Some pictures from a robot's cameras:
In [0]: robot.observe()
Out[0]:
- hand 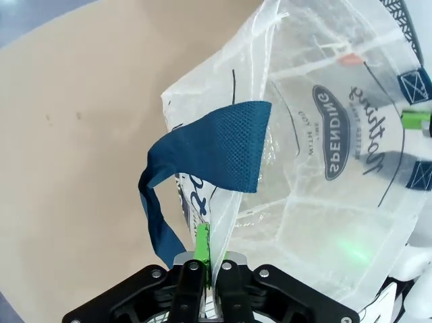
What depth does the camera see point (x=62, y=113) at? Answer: about 0.336m
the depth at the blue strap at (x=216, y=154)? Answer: about 0.109m
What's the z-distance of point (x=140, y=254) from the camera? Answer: about 0.406m
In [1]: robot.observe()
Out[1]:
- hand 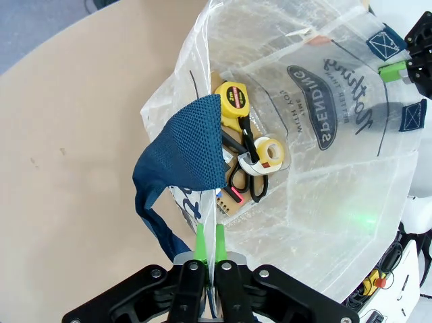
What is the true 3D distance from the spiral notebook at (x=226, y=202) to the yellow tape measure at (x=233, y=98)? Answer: about 0.123m
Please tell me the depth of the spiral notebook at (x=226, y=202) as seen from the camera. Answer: about 0.288m
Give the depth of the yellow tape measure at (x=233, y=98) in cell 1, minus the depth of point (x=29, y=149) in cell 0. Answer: -0.059m
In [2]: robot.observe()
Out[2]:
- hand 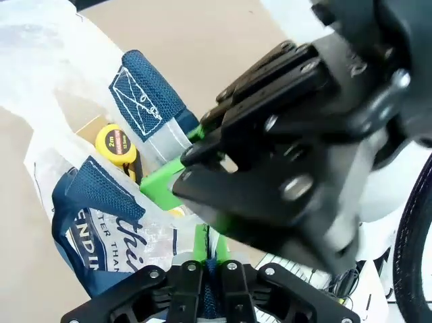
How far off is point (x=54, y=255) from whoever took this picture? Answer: about 0.295m
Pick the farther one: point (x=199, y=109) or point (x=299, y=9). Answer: point (x=299, y=9)
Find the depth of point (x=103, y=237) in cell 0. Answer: about 0.385m
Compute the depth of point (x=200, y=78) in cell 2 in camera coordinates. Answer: about 0.440m
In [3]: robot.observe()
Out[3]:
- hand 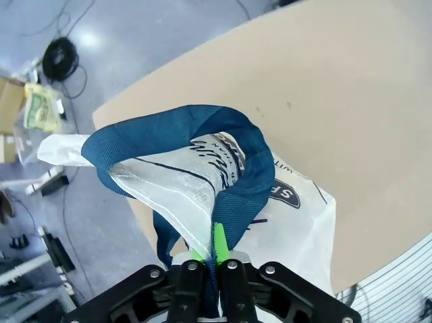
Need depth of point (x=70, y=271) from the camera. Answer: about 1.542m
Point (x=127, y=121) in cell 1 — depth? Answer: about 0.365m
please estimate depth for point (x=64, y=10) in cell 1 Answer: about 0.941m
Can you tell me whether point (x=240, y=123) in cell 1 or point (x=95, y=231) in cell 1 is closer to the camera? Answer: point (x=240, y=123) in cell 1
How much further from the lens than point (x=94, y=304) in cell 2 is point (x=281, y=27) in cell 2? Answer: about 0.529m
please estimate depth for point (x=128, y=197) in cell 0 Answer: about 0.387m
